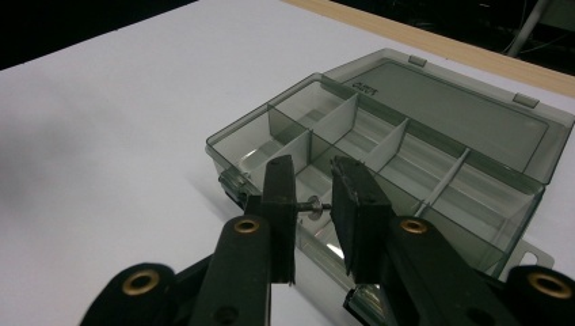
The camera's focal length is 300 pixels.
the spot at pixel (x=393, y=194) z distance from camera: 19.4 cm.
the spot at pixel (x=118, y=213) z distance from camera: 23.0 cm.
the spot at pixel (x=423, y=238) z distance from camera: 6.6 cm.
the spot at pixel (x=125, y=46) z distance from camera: 40.7 cm.
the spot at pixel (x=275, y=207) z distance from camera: 7.4 cm.
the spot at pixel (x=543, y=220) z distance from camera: 21.5 cm.
